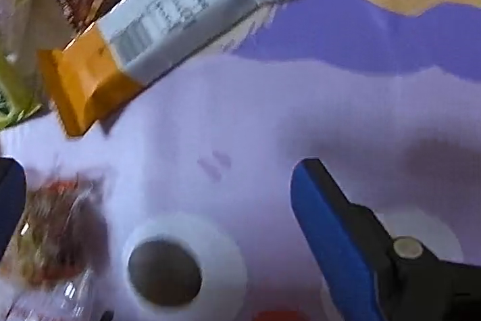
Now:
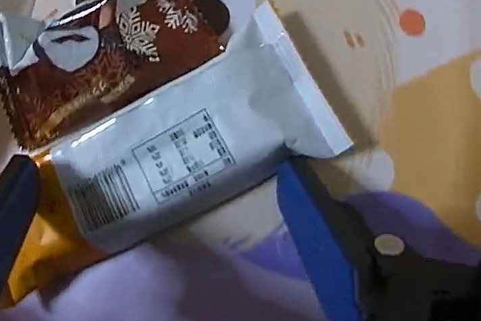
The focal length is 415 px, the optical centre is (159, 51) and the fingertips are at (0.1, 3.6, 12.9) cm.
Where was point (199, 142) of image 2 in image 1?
out of view
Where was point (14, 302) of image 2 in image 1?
[83, 132]
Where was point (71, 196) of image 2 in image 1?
[111, 44]
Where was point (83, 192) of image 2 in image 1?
[119, 40]
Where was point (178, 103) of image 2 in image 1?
out of view
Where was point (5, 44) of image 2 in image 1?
out of view
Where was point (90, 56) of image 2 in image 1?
out of view
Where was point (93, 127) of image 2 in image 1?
[119, 1]
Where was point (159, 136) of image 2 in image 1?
out of view
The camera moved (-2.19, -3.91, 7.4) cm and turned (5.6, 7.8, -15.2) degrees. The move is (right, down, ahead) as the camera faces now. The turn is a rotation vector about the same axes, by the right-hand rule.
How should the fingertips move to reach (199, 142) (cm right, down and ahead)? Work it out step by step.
In image 1: out of view, so can't triangulate
Depth by eye ≈ 11.7 cm
Right of the camera = (x - centre x) × depth / focal length = (199 - 159) × 11.7 / 415 = 1.1 cm
Down from the camera = (y - centre y) × depth / focal length = (142 - 51) × 11.7 / 415 = 2.6 cm
From the fingertips = (right, down, depth) - fingertips = (1.1, 2.6, 11.7) - (0.1, 3.6, 12.9) = (1.0, -1.0, -1.2) cm
Between the fingers? maybe
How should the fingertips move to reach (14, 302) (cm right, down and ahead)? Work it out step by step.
In image 1: (83, 132)
Lens distortion: too large to triangulate
Depth by eye ≈ 11.6 cm
Right of the camera ≈ -4.9 cm
Down from the camera ≈ 8.5 cm
From the fingertips = (right, down, depth) - fingertips = (-4.9, 8.5, 11.6) - (0.1, 3.6, 12.9) = (-5.0, 4.9, -1.3) cm
Between the fingers? no
